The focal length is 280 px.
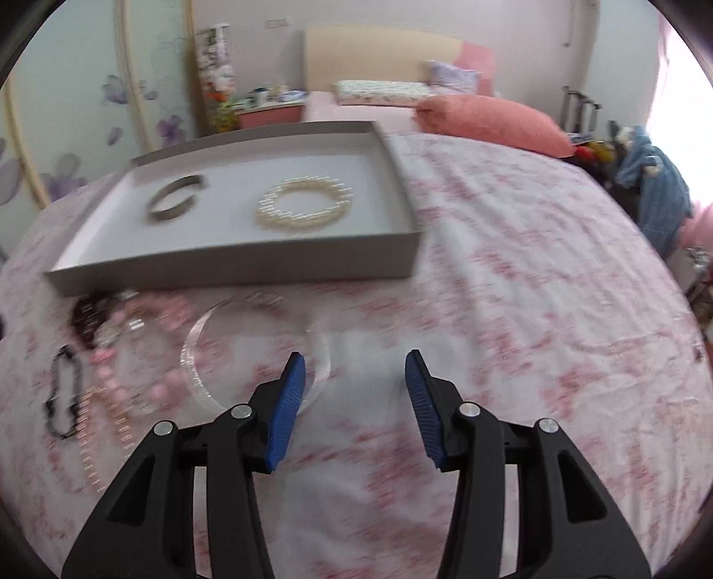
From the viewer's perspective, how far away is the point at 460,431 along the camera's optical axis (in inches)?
2.72

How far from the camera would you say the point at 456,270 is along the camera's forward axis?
16.8 cm

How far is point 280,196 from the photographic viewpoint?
0.697 feet

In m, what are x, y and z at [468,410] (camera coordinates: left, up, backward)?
(-0.034, -0.037, -0.073)

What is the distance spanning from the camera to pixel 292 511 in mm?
83

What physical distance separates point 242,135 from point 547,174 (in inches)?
15.80

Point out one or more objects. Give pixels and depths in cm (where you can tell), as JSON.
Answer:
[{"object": "pink beads", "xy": [133, 356], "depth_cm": 12.0}, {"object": "black bead bracelet", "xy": [64, 392]}, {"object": "tray", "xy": [236, 265], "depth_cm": 13.9}, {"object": "silver bangle", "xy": [254, 352]}, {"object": "pale pearl strand", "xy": [96, 441]}]

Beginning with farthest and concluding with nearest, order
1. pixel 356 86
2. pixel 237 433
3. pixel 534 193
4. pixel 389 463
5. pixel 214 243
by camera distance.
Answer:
pixel 356 86 → pixel 534 193 → pixel 214 243 → pixel 389 463 → pixel 237 433

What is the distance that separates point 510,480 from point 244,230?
222 millimetres

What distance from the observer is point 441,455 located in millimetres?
62

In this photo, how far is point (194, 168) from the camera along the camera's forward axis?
258 mm

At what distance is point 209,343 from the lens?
0.131m

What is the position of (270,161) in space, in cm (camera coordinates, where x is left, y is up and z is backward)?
(9.1, 13.4, -25.8)

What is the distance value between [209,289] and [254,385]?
7.1cm

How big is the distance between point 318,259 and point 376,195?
10.3 centimetres

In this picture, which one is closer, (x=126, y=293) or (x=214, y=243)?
(x=126, y=293)

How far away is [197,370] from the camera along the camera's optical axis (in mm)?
121

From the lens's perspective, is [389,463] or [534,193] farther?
[534,193]
